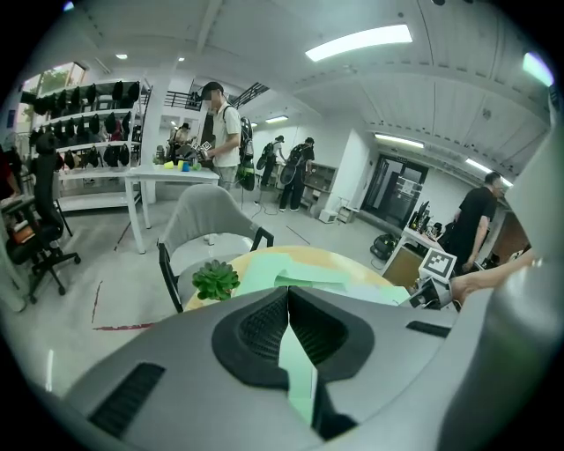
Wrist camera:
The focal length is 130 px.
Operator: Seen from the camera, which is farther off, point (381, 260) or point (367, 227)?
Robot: Point (367, 227).
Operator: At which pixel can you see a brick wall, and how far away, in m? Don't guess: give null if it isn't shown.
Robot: null
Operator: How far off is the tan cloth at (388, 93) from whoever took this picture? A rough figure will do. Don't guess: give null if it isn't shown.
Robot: null
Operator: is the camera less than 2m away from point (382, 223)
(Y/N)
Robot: N.
